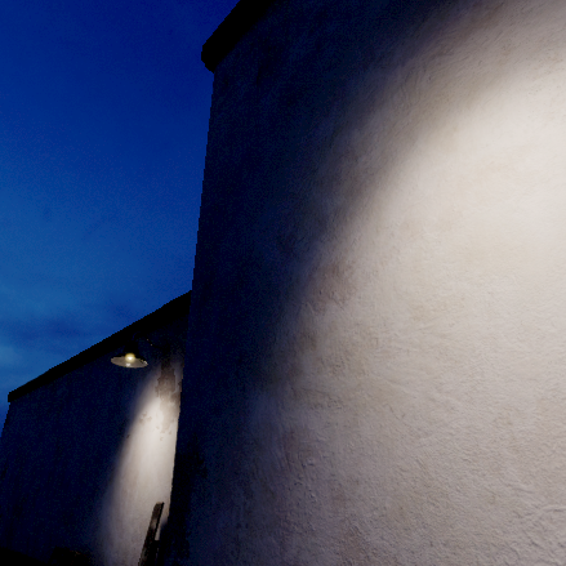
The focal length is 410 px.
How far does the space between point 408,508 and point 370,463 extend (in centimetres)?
15

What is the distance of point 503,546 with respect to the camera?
3.09 feet

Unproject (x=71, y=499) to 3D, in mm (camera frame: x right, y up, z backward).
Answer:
(-3279, -3353, -5957)

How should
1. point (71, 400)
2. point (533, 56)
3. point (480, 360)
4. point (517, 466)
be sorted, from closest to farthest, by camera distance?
point (517, 466), point (480, 360), point (533, 56), point (71, 400)

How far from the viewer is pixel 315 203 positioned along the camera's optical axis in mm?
1811

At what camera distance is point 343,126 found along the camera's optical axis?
6.10 feet

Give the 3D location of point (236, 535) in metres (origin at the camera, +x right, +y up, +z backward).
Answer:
(-0.17, -0.92, -1.46)

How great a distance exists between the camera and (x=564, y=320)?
1029mm

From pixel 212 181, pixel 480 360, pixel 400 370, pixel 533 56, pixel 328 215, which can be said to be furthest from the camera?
pixel 212 181

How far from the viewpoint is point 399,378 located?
1254mm

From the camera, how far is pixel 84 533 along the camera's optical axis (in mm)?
5342

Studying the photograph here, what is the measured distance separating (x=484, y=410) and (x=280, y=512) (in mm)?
742

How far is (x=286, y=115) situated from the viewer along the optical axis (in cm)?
223

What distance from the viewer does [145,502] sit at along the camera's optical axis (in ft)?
15.1

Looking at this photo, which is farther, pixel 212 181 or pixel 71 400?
pixel 71 400

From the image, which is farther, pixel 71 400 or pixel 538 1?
pixel 71 400

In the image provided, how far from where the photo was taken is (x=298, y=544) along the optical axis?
1.28 metres

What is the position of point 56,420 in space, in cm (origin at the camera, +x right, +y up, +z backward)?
(-444, -270, -754)

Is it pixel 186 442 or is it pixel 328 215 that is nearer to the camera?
pixel 328 215

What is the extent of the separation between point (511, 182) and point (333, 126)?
0.89 meters

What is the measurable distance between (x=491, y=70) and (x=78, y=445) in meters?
7.31

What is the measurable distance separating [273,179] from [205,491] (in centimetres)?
148

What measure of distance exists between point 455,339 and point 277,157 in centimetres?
135
